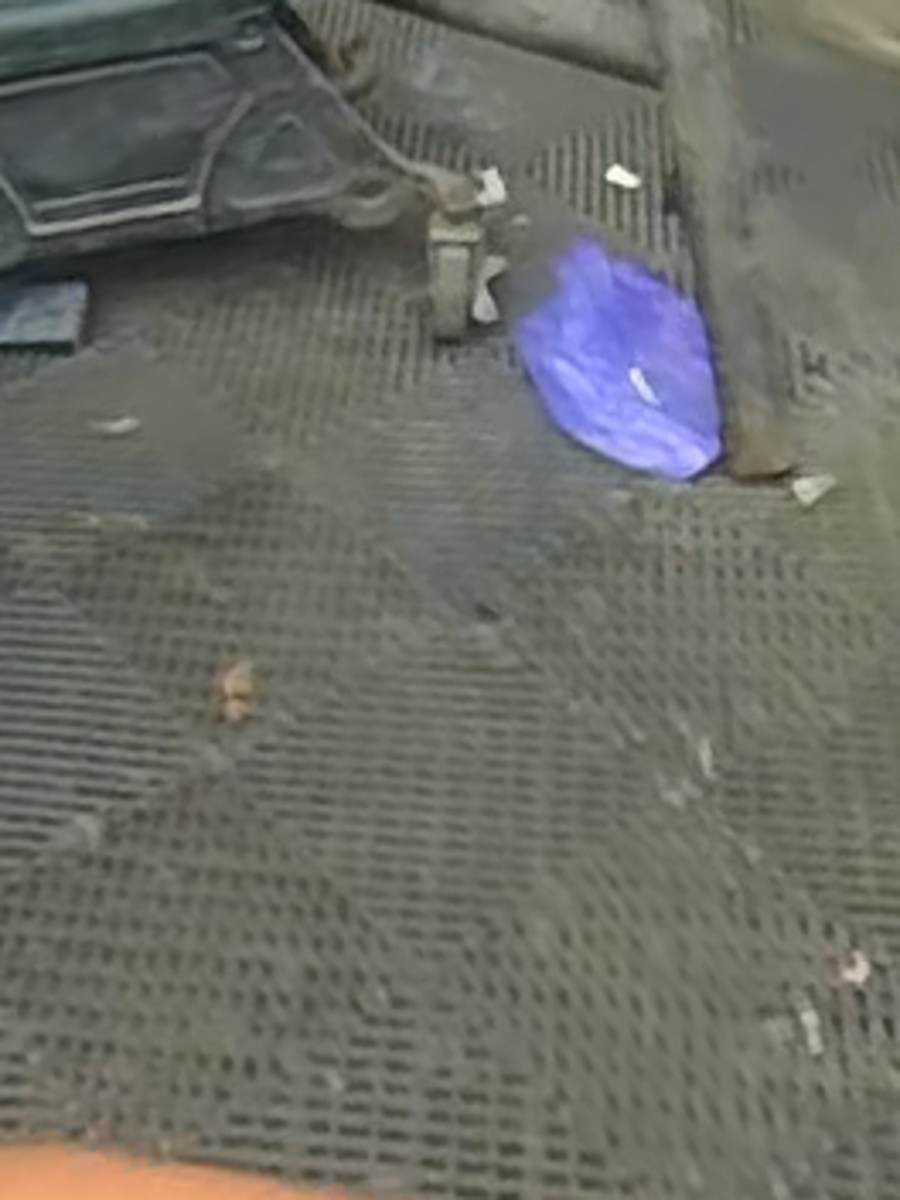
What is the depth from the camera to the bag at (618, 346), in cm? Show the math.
Edges: (619, 254), (619, 466)
Actual size parallel to the image plane ~ 15.9 cm
Size in the image = 466 - 254 = 212 px
Focal length ~ 1920 px
Distance from the camera = focal length * actual size / size in the image = 1920 * 15.9 / 212 = 144.0 cm
